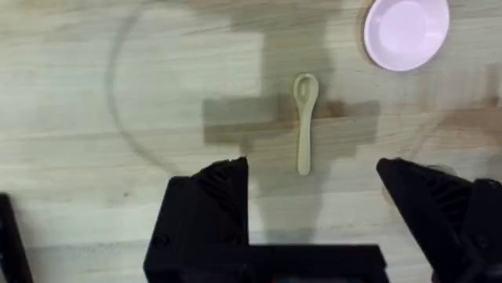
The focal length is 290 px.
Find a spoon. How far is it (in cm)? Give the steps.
Position in the image: (304, 122)
Endpoints: (305, 73), (305, 174)
Apparent size = 174 - 73 = 101 px
Real size ≈ 11.1 cm
Depth = focal length · real size / apparent size = 290 · 11.1 / 101 = 31.9 cm
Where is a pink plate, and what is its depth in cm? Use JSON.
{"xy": [406, 33], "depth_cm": 27.7}
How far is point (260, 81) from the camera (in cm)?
29.0
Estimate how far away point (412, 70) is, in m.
0.292
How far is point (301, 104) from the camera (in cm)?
29.8
